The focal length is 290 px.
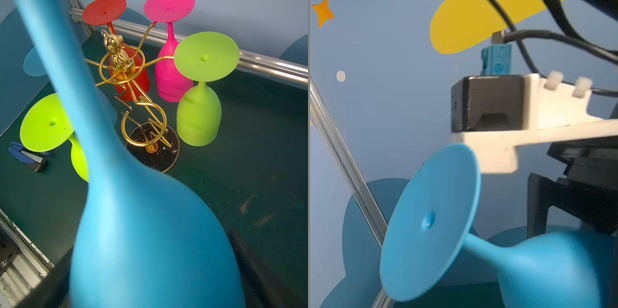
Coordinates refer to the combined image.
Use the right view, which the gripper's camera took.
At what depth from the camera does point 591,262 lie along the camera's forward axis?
0.154 metres

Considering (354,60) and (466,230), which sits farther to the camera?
(354,60)

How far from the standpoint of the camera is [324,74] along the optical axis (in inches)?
26.67

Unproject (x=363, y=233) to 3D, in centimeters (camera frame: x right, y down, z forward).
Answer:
(-27.1, 20.3, 74.9)

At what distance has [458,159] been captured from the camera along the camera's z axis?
140 millimetres

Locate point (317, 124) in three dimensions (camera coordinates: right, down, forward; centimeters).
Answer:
(-37.1, -7.2, 69.2)

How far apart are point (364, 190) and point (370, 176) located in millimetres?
38

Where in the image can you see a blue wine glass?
(555,290)

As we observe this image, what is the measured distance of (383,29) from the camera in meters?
0.626

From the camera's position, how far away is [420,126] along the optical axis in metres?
0.691

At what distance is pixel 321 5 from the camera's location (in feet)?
2.045

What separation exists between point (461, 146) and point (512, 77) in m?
0.035

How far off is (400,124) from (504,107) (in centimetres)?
57.9

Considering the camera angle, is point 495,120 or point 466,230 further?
point 495,120

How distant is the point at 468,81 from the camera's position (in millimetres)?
138

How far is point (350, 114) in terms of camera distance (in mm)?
706

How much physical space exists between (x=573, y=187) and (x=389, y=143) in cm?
56.8

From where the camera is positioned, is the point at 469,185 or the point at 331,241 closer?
the point at 469,185
